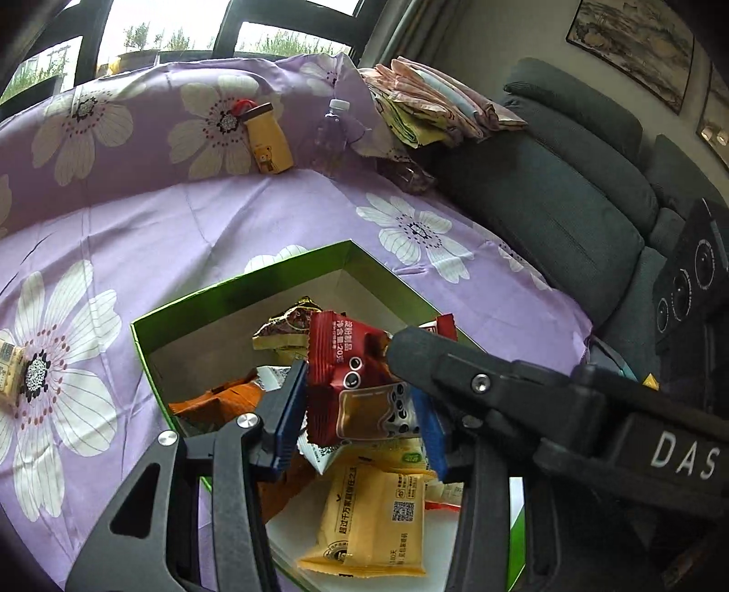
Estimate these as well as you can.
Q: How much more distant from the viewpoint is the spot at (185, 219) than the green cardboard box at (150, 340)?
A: 15.7 cm
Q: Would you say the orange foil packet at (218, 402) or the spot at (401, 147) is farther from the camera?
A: the spot at (401, 147)
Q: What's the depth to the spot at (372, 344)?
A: 11.4 cm
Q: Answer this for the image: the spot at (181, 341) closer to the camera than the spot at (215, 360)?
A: yes
